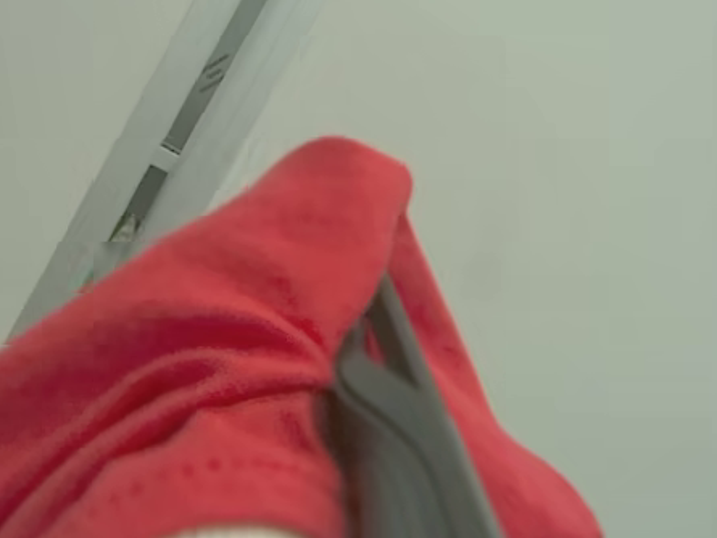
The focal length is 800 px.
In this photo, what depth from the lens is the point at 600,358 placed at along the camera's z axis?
90.0cm

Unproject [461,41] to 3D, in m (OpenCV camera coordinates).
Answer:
(0.093, -0.205, 0.705)

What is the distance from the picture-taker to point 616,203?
0.852 metres

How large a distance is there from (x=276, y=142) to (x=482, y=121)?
0.716 feet

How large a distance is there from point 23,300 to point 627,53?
62.0 centimetres

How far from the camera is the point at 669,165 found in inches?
34.51

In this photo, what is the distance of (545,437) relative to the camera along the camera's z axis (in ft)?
2.911

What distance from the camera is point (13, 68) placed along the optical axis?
529 mm

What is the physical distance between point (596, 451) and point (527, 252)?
0.276 meters

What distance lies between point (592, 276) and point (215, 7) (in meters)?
0.497

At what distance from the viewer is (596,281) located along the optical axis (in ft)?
2.844

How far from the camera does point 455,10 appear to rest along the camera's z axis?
0.694m

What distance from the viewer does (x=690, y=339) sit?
3.171ft

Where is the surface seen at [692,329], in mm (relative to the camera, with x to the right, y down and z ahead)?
(390, 70, 965)

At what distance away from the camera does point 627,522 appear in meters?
0.996

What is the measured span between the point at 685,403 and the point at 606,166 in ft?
1.116

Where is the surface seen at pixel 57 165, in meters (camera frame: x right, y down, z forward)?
(-0.223, -0.076, 0.564)
